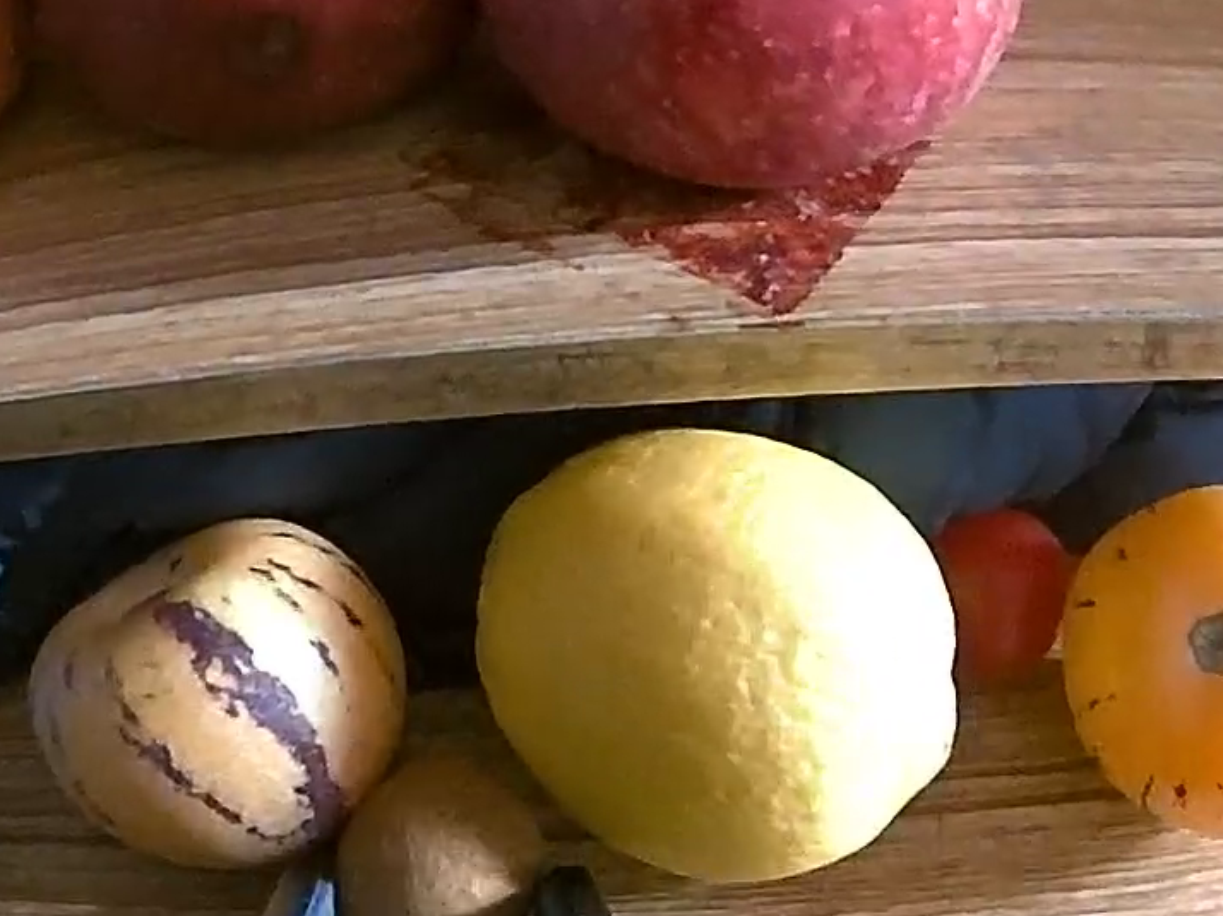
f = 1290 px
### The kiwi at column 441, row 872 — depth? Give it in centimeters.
Close to 15.4 centimeters.

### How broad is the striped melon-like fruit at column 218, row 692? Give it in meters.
Looks like 0.049 meters.

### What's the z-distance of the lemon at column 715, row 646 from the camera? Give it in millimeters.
The lemon at column 715, row 646 sits about 141 millimeters away.

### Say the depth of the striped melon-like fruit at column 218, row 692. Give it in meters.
I'd estimate 0.152 meters.

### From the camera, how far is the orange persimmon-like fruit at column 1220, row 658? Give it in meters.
0.139 meters.

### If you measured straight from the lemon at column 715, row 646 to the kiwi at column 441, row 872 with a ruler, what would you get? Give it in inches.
Best guess: 1.7 inches.

